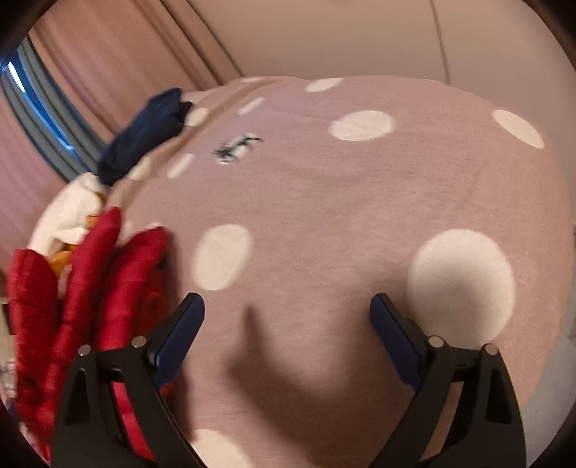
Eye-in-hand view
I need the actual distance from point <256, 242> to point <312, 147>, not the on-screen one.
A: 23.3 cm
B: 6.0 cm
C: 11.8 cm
C
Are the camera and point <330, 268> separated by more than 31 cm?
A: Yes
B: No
B
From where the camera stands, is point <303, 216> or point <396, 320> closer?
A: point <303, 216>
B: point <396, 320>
B
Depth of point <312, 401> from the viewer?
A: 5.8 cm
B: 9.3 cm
B
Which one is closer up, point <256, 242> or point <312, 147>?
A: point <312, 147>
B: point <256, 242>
B
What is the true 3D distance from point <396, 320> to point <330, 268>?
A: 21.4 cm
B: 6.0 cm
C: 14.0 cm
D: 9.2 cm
B
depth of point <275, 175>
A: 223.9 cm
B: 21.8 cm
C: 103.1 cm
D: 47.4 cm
B
